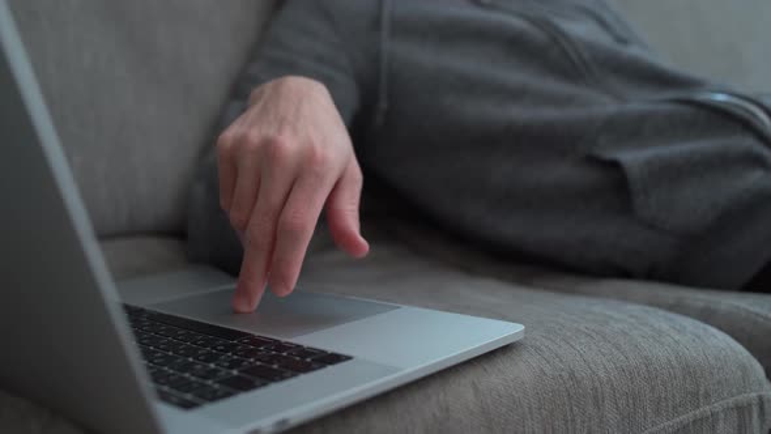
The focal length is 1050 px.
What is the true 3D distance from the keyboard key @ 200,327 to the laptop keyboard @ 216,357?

2.7 inches

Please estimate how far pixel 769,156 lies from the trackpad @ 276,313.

16.5 inches

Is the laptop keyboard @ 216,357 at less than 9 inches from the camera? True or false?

false

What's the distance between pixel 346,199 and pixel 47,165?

9.5 inches

